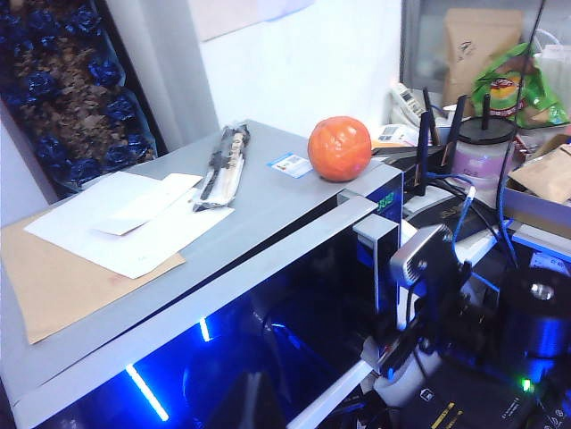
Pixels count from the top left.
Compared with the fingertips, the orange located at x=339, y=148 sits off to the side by 5.7 cm right.
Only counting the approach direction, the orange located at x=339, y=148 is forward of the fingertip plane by 36.5 cm.
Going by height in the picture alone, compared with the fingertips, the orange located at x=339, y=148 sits higher.
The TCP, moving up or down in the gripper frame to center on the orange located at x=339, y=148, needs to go 7.4 cm down.
